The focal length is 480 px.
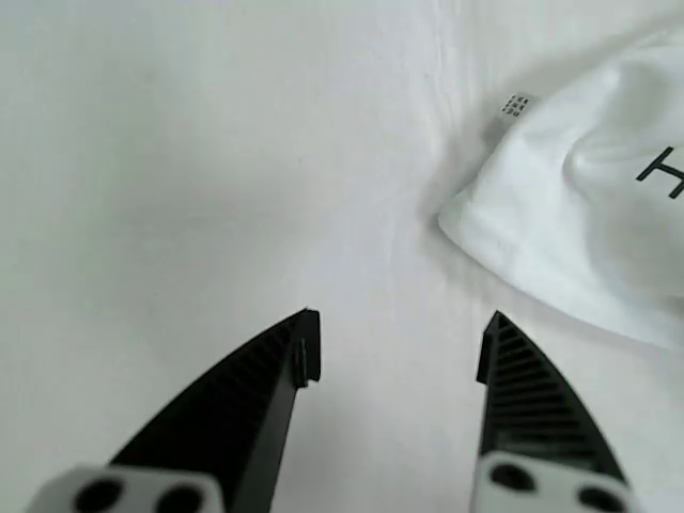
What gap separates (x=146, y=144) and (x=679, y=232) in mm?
250

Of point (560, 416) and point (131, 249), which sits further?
point (131, 249)

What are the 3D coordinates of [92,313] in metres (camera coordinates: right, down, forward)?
(-0.134, 0.036, 0.274)

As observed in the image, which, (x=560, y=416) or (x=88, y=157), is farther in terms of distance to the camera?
(x=88, y=157)

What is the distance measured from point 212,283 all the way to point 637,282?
7.84 inches

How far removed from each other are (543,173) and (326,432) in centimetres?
16.4

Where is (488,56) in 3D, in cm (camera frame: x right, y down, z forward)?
(6.8, -8.3, 20.9)

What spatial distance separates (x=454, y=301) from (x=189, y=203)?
0.464 ft

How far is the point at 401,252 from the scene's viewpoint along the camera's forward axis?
0.23 m

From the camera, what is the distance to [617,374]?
21.6cm

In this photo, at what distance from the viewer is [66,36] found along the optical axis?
0.831ft

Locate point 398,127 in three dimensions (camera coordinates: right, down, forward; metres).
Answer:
(0.031, -0.056, 0.222)

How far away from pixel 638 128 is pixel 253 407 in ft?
0.65

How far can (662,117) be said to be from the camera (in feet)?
0.66

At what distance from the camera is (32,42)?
258 millimetres

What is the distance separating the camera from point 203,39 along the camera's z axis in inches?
9.32

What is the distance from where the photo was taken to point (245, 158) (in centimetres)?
24.1

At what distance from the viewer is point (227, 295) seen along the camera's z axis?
254mm

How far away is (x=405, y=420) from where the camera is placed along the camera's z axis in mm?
241

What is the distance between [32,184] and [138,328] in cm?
10.0
